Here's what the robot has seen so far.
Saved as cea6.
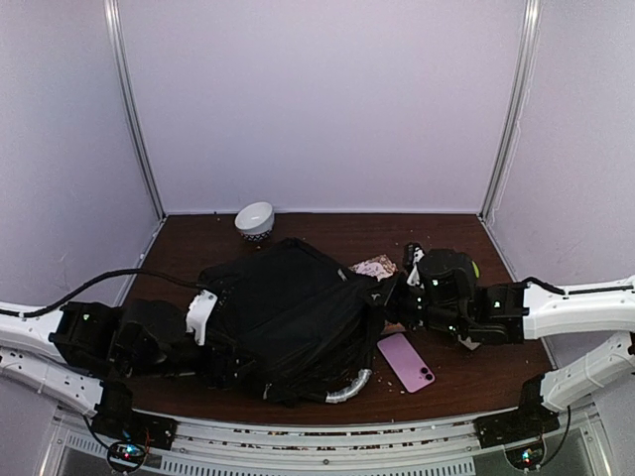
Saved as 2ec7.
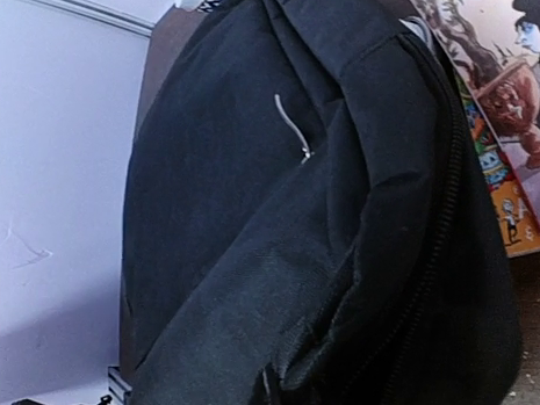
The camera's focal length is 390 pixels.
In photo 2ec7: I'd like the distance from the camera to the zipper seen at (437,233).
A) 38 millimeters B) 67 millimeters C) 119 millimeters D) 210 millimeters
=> C
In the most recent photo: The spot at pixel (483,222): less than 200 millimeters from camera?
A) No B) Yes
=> B
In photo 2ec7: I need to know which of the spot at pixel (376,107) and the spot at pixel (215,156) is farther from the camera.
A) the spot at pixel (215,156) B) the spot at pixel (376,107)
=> A
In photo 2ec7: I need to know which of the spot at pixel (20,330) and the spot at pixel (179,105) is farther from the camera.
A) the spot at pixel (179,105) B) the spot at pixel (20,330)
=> B
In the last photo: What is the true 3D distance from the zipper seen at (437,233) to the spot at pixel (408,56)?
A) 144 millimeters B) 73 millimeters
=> B
